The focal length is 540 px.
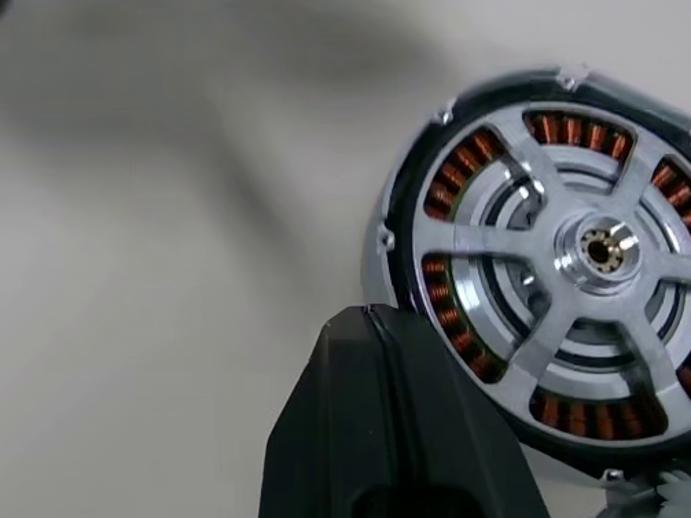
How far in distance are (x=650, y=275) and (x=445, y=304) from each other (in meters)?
0.04

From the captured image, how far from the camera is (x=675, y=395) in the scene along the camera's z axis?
117mm

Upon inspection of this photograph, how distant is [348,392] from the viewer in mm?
68

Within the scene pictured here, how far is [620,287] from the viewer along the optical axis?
0.12 meters

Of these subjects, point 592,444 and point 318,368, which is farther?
point 592,444

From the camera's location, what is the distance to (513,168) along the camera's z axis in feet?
0.42

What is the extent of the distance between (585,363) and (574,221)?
30mm

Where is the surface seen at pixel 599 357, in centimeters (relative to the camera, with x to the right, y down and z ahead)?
(5.4, 2.1, 11.8)

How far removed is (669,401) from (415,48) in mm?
120

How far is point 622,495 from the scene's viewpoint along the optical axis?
4.26 inches

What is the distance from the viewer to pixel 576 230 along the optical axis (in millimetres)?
119

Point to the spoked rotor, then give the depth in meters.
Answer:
(594, 246), 0.119 meters

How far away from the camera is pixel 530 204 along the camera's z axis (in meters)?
0.13

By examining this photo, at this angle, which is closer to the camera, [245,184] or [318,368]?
[318,368]

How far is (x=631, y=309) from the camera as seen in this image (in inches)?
4.60

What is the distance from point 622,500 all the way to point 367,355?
0.07 metres

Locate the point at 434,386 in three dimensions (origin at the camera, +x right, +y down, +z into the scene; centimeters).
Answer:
(1.1, 1.6, 6.8)

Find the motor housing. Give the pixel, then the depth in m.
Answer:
[458, 164], 0.128 m
